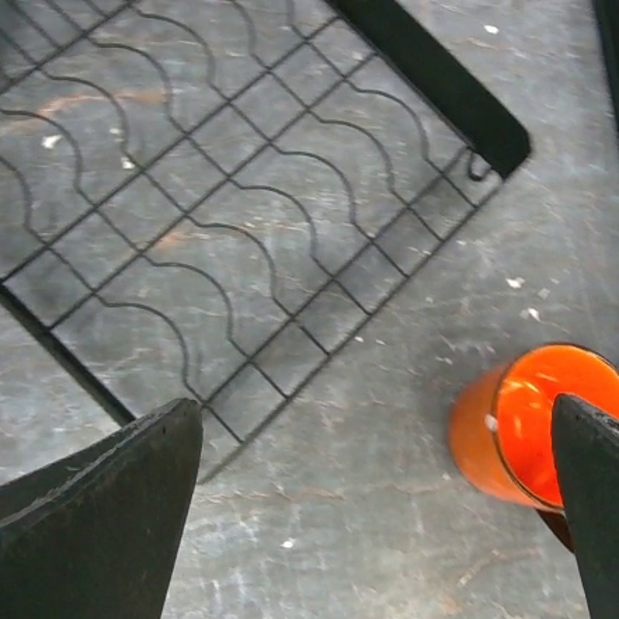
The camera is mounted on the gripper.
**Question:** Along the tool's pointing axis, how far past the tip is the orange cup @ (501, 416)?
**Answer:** 9.0 cm

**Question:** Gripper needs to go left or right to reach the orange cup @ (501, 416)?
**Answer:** right

